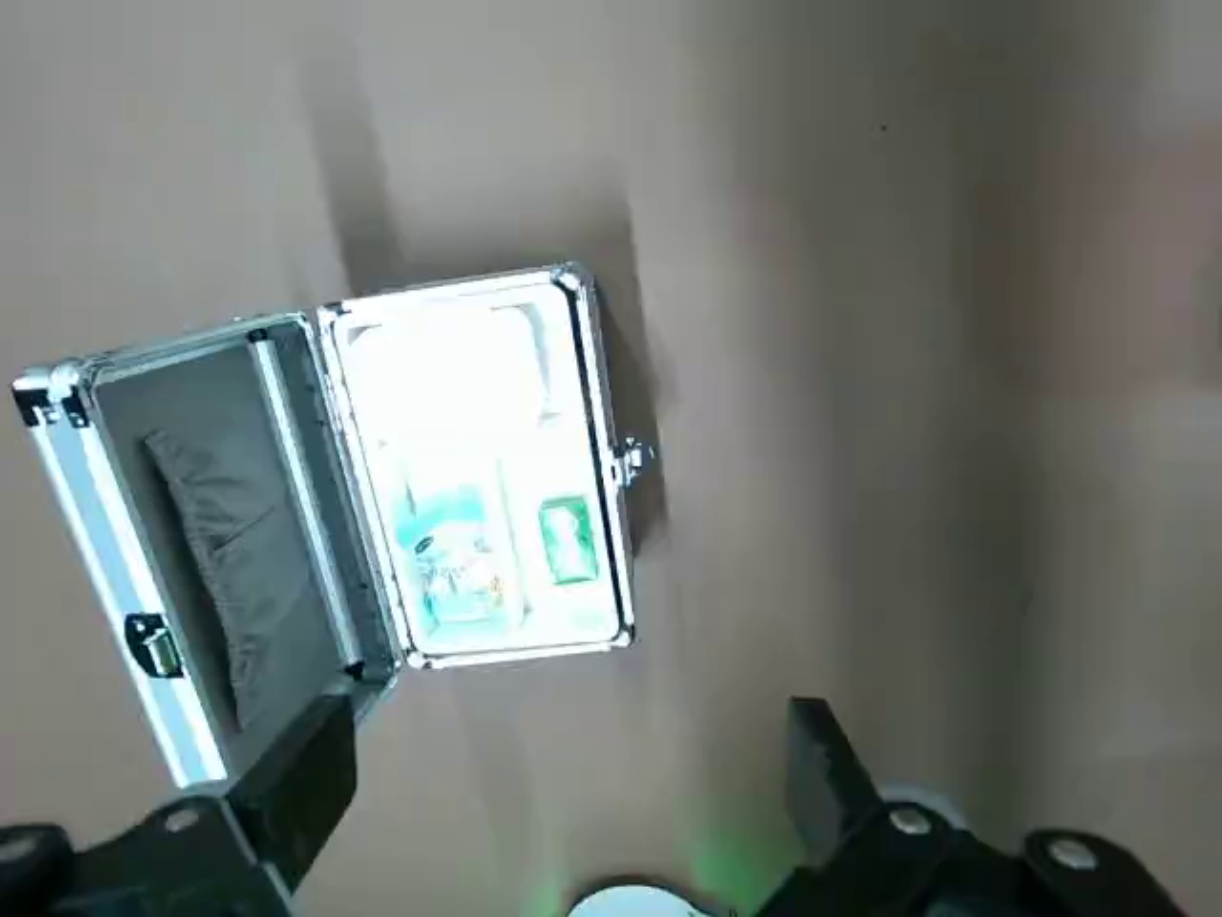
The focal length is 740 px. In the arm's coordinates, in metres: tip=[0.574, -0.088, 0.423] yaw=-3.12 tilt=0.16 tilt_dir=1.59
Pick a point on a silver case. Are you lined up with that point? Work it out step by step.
Silver case: pixel (413, 499)
Where the gripper would land: (612, 381)
Offset right in the image ≈ -0.136 m
Offset up in the image ≈ -0.071 m
Image right, in the arm's axes = (cos(yaw), sin(yaw)) = (cos(-3.12), sin(-3.12)) = (-1.000, -0.022)
Image up, in the arm's axes = (-sin(yaw), cos(yaw)) = (0.022, -1.000)
Move = offset right · image right + offset up · image up = -0.136 · (-1.000, -0.022) + (-0.071) · (0.022, -1.000) = (0.134, 0.074) m
Goal = tip + move = (0.574, -0.088) + (0.134, 0.074) = (0.708, -0.014) m
Length of the move = √(0.134² + 0.074²) = 0.153 m
Lined up (within 0.02 m)? 0.153 ≥ 0.02, so no
